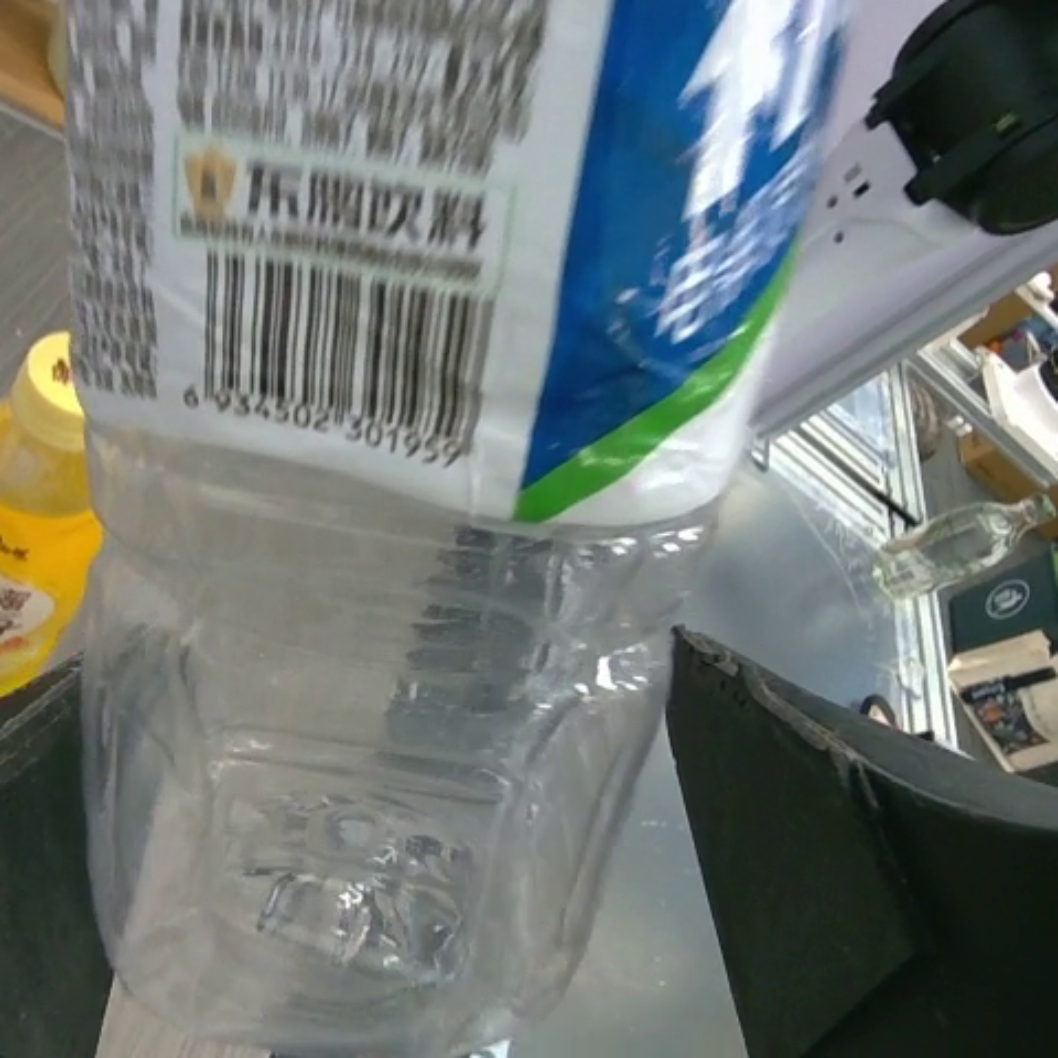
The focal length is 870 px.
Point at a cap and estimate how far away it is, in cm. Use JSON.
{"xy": [47, 408], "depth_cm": 23.9}
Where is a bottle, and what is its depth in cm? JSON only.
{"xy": [962, 541], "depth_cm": 84.7}
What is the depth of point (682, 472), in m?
0.068
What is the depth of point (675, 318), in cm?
6.0
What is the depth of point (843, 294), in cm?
44.3
